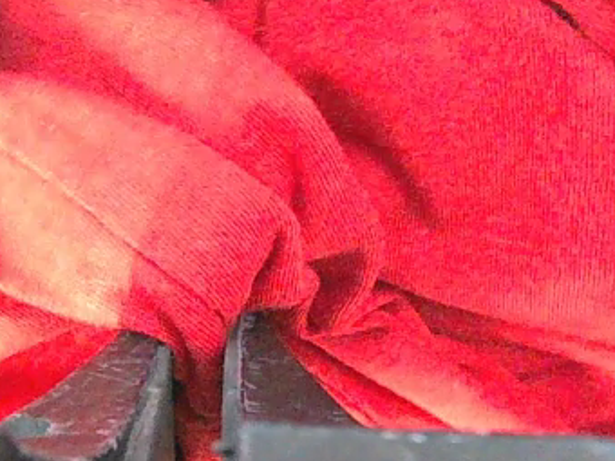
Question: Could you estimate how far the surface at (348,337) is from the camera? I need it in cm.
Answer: 13.2

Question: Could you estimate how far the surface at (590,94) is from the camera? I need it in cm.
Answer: 11.7

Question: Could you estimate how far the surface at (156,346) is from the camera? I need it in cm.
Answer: 10.3

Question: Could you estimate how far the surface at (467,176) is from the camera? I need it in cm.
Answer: 12.4

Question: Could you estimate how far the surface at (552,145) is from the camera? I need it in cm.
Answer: 11.9

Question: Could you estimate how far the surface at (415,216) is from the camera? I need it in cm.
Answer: 12.8

